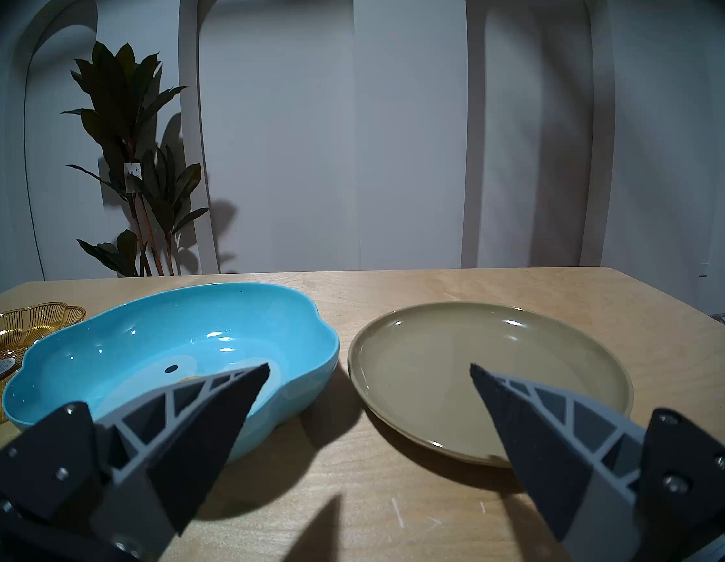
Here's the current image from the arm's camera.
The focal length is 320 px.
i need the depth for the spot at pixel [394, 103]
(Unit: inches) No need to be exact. It's roughly 52 in from the lens.
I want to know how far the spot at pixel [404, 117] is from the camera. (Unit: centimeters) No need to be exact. Depth: 133 cm.
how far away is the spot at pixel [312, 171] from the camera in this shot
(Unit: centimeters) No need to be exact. Around 158 cm.
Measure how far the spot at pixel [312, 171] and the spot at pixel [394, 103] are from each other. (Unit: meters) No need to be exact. ~0.52 m
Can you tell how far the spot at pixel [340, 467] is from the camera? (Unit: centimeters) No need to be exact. It's roughly 17 cm from the lens.
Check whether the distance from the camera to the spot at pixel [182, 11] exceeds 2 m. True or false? false
